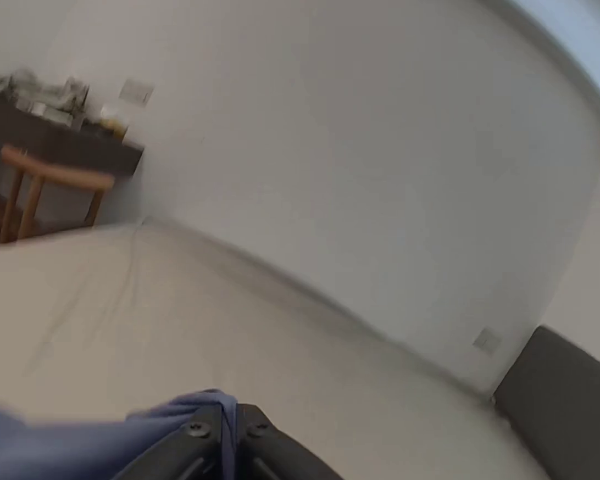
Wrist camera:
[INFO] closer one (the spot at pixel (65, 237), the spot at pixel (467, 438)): the spot at pixel (65, 237)
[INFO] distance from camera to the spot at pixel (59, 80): 125 cm
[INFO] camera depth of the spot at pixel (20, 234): 69 cm
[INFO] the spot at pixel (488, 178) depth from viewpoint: 138 cm
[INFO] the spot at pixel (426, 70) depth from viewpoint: 131 cm
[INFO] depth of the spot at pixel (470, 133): 135 cm
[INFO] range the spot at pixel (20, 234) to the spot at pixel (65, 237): 26 cm
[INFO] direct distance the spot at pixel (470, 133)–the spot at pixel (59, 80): 216 cm
